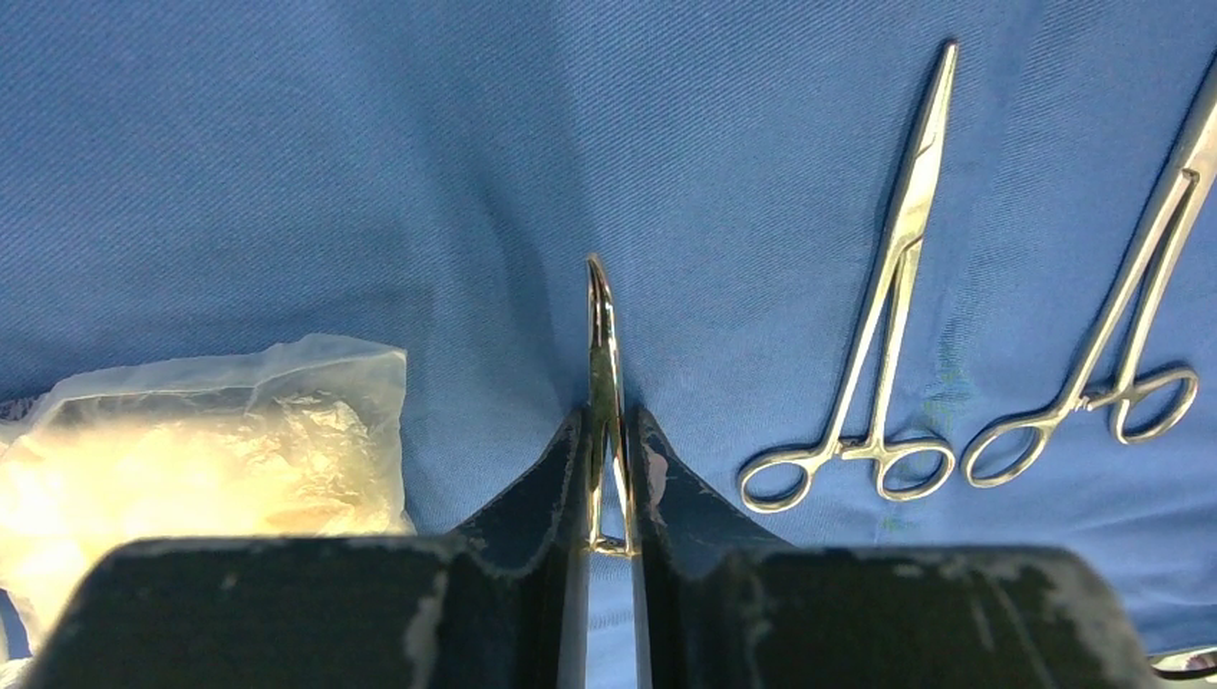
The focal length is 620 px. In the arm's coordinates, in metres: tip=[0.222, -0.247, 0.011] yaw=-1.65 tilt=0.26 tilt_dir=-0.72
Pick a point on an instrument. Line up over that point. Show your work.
Instrument: pixel (893, 279)
Where the gripper would land: (610, 424)
Error right in the image: about 0.061 m
Error up in the image: about 0.037 m
Image right, in the arm's axes = (cos(yaw), sin(yaw)) = (cos(-1.65), sin(-1.65)) = (-0.079, -0.997)
Image up, in the arm's axes = (-sin(yaw), cos(yaw)) = (0.997, -0.079)
Move = error right * image right + error up * image up = 0.061 * (-0.079, -0.997) + 0.037 * (0.997, -0.079) = (0.032, -0.064) m
New position = tip + move = (0.222, -0.247) + (0.032, -0.064) = (0.254, -0.311) m
Distance to move = sqrt(0.032^2 + (-0.064)^2) = 0.072 m
Lined up before moving (within 0.02 m)? 0.072 >= 0.02, so no
